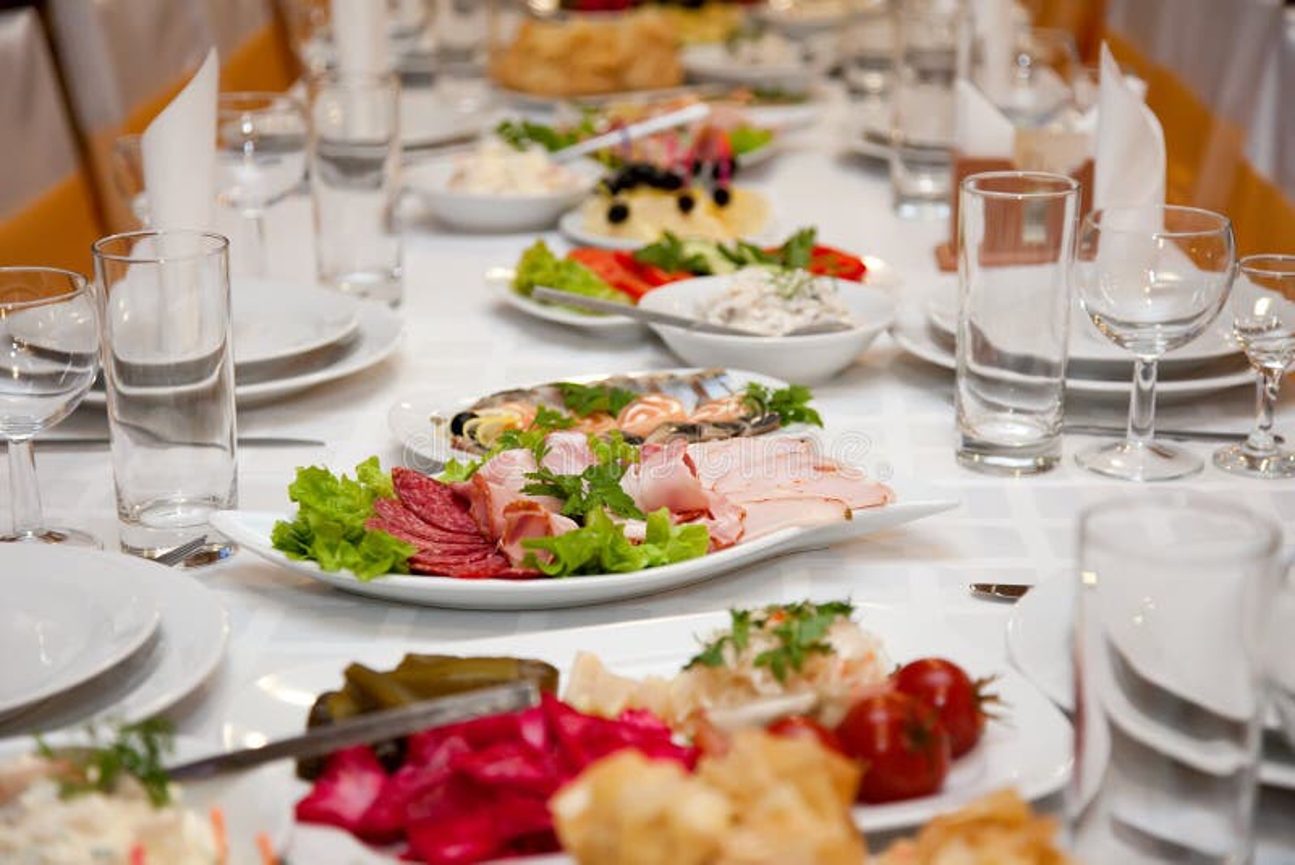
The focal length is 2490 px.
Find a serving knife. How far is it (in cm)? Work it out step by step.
Location: (365, 731)
Opposite edges: (167, 773), (536, 689)
Span in pixels = √((536 - 167)² + (773 - 689)²) = 378 px
Physical span ≈ 14.3 cm
Depth = focal length × physical span / span in pixels = 2490 × 14.3 / 378 = 94.2 cm
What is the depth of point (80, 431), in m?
1.393
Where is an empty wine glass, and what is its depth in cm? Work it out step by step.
Location: (1150, 313)
Opposite edges: (1133, 478), (1163, 206)
Span in pixels = √((1163 - 1133)² + (478 - 206)²) = 274 px
Physical span ≈ 14.2 cm
Depth = focal length × physical span / span in pixels = 2490 × 14.2 / 274 = 129.0 cm
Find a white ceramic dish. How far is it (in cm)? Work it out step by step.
Location: (675, 640)
Opposite edges: (242, 692), (1064, 724)
Span in pixels = √((1064 - 242)² + (724 - 692)²) = 823 px
Physical span ≈ 33.8 cm
Depth = focal length × physical span / span in pixels = 2490 × 33.8 / 823 = 102.3 cm
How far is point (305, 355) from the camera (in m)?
1.474
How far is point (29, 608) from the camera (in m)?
1.100
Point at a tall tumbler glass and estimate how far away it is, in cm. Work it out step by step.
Location: (169, 386)
Opposite edges: (159, 234), (188, 561)
Span in pixels = √((188 - 159)² + (561 - 234)²) = 328 px
Physical span ≈ 15.8 cm
Depth = focal length × physical span / span in pixels = 2490 × 15.8 / 328 = 119.9 cm
